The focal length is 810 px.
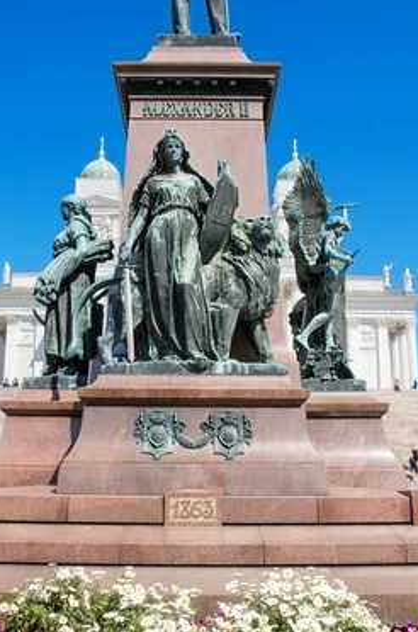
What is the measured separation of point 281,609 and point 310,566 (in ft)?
5.89

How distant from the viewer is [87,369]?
31.9ft

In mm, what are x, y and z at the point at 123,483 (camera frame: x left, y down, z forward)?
(770, 1500, 7293)

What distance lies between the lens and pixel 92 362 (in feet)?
29.4

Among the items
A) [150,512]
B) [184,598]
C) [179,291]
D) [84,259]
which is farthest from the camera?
[84,259]

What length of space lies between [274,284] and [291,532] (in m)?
2.95

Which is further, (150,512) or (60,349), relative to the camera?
(60,349)

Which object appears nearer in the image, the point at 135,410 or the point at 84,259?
the point at 135,410

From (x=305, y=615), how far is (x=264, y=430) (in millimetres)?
3299

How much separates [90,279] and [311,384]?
302cm

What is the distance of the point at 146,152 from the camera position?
9.94m

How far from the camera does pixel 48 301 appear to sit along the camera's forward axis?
9.75 meters

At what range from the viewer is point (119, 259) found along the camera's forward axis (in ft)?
28.5

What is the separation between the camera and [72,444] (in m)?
8.67

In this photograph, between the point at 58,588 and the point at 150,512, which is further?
the point at 150,512

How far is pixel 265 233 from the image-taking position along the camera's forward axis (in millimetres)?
8696

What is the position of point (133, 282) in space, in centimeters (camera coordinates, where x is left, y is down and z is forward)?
(81, -36, 871)

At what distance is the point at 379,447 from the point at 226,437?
2.32 meters

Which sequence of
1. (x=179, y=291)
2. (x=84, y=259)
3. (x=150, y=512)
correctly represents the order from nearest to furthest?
(x=150, y=512), (x=179, y=291), (x=84, y=259)

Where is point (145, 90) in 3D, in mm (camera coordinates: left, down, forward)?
(799, -2822, 10111)

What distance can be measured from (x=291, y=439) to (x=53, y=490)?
2.30 m

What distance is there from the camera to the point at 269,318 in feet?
30.9

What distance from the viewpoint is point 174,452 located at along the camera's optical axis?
756cm
